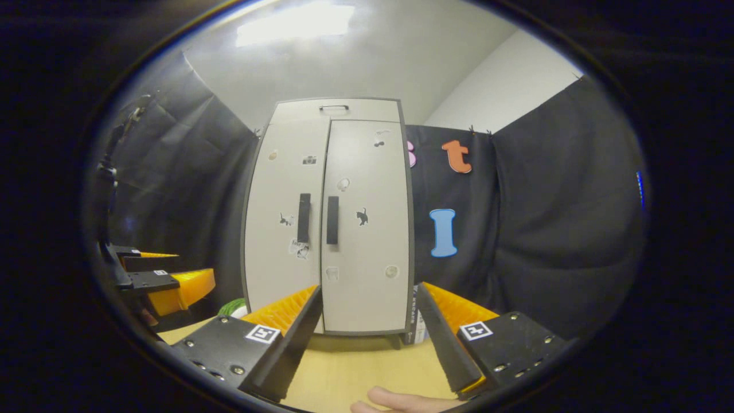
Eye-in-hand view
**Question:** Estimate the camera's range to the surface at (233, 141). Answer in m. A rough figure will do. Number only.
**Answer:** 0.87

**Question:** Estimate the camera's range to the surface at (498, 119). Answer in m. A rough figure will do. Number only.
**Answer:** 1.02

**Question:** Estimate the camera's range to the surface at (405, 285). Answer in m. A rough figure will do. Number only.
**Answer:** 0.48

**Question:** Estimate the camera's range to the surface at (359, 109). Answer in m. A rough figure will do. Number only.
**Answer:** 0.62

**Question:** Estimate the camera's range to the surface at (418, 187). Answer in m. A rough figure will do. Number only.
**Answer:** 1.05

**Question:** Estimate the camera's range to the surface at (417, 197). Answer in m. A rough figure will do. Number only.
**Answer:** 1.04

